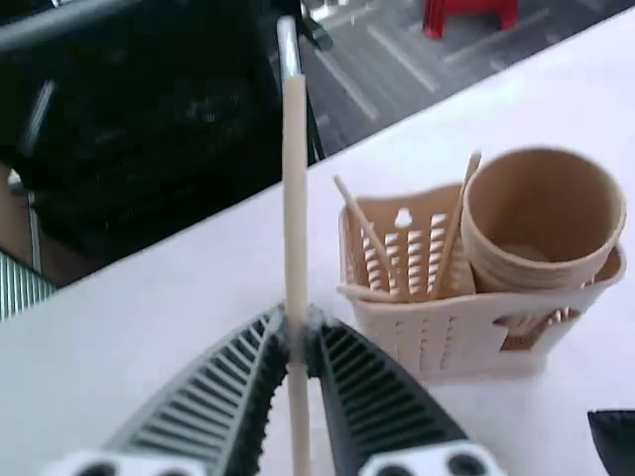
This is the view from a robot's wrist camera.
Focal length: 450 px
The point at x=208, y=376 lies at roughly 105 mm from the camera.
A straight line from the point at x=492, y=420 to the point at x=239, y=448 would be 299 mm long.
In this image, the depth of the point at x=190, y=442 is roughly 87 mm.
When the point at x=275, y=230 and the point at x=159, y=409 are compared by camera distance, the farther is the point at x=275, y=230.
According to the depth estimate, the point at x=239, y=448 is 88 mm from the camera.
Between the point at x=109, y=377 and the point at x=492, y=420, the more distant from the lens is the point at x=109, y=377.
